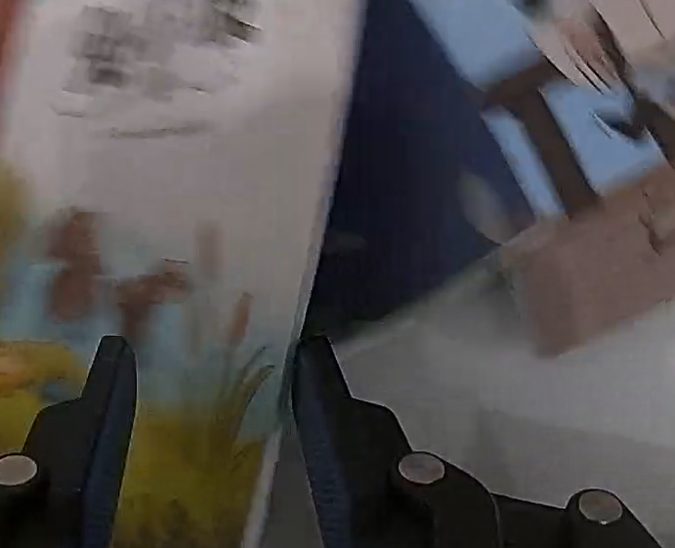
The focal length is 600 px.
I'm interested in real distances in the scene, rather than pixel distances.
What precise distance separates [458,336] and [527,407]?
23 millimetres

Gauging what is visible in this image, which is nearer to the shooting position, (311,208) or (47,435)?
(47,435)

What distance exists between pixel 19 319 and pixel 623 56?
200 mm

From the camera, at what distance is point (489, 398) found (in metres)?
0.130

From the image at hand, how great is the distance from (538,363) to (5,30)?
0.253 m

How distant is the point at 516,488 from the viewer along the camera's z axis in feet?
0.407

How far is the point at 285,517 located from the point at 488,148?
102 millimetres

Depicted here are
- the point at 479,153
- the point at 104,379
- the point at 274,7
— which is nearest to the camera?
the point at 104,379

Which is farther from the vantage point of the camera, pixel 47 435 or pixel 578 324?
pixel 578 324

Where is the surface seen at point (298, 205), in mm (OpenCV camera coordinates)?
(-9, -15, 136)

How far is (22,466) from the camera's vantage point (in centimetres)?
7.2

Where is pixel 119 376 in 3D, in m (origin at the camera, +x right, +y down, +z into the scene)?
(-0.038, 0.019, 0.102)

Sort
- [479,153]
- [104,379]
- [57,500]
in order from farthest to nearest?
[479,153], [104,379], [57,500]

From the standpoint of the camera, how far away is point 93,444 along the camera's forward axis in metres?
0.082

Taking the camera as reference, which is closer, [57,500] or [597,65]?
[57,500]

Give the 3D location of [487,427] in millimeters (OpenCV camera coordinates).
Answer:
(34, 34, 129)

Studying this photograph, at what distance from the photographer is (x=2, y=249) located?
20.0 centimetres

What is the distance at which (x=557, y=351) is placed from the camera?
11.5 cm

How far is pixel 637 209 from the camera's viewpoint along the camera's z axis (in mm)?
111

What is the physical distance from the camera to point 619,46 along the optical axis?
11.5cm

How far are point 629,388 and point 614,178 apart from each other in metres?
0.043

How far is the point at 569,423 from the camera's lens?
12.1 cm

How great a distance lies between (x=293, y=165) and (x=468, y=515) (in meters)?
0.090
